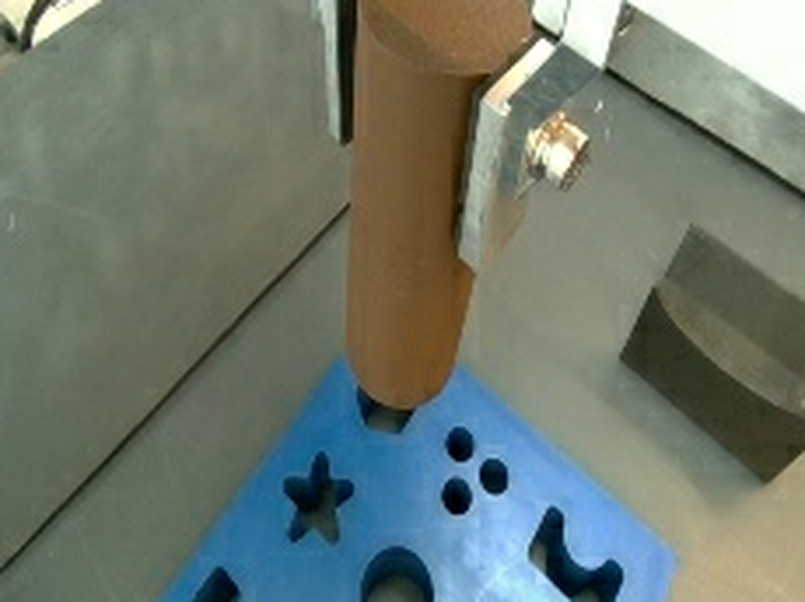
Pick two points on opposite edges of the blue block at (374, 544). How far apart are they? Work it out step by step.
Physical span ≈ 28.0 cm
Edge pixels: (204, 544), (663, 544)
Span in pixels = 663 - 204 = 459 px
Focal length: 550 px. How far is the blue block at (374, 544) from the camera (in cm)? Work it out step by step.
Depth = focal length * physical span / span in pixels = 550 * 28.0 / 459 = 33.6 cm
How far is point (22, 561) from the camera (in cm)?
38.3
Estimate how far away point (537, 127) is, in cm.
11.0
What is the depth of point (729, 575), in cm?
36.8
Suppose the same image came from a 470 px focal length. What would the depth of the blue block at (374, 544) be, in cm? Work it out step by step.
Depth = focal length * physical span / span in pixels = 470 * 28.0 / 459 = 28.7 cm
